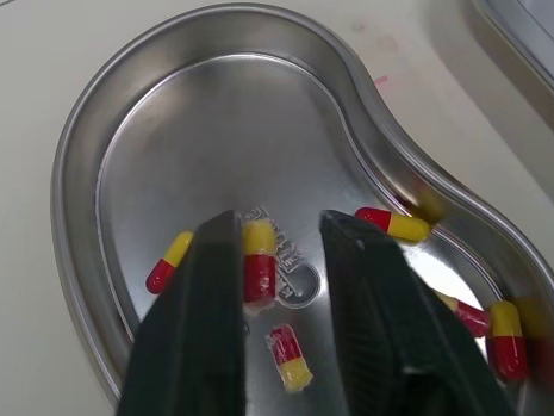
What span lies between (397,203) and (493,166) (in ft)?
0.124

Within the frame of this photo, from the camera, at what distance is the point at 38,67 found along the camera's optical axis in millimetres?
199

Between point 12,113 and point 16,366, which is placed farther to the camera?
point 12,113

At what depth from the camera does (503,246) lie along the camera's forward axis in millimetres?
132

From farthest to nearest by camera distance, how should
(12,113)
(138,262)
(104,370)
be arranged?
(12,113)
(138,262)
(104,370)

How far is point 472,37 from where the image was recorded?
0.597 ft

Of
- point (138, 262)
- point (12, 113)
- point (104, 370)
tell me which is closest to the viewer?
point (104, 370)

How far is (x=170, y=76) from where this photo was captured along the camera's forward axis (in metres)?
0.179

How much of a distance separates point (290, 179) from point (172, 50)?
6.8 centimetres

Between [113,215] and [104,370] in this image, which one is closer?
[104,370]

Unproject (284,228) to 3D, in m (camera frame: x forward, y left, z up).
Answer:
(0.158, -0.002, -0.007)

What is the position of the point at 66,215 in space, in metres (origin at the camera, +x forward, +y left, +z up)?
(0.152, 0.070, -0.002)

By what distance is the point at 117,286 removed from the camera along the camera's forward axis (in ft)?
0.497

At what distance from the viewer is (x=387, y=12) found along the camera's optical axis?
19.0cm

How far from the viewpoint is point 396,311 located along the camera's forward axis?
67 mm

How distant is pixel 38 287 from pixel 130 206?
42 millimetres

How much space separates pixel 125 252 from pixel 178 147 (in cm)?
4.3

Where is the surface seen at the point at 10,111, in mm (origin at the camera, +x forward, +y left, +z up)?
(191, 114, 41)

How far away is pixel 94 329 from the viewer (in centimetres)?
13.7

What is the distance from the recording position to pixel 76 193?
0.159 metres

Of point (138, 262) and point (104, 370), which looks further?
point (138, 262)

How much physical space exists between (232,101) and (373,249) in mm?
113

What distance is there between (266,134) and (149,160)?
0.044m
